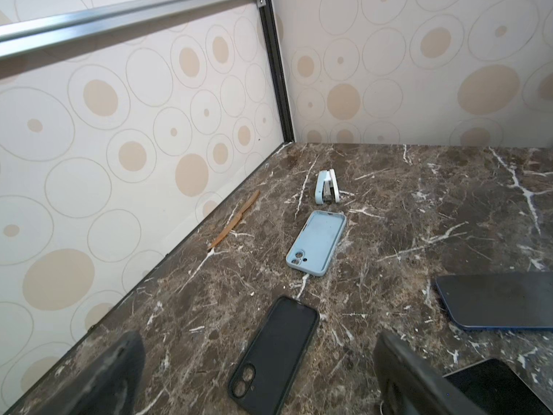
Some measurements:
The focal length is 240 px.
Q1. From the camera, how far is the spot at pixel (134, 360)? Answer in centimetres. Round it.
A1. It's roughly 8 centimetres from the lens.

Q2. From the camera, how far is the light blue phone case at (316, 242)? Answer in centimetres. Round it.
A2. It's roughly 48 centimetres from the lens.

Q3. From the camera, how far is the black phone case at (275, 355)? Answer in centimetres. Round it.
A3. It's roughly 34 centimetres from the lens.

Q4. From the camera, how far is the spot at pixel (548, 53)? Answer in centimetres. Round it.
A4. It's roughly 52 centimetres from the lens.

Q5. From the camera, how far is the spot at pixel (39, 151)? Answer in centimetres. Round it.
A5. It's roughly 36 centimetres from the lens.

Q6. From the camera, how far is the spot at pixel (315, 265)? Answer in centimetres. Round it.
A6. It's roughly 44 centimetres from the lens.

